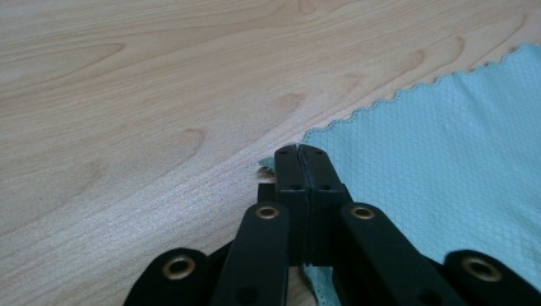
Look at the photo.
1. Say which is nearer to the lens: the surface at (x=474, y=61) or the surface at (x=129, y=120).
The surface at (x=129, y=120).
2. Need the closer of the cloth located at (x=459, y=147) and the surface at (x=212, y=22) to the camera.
The cloth located at (x=459, y=147).
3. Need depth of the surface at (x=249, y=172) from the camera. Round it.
Roughly 5 inches.
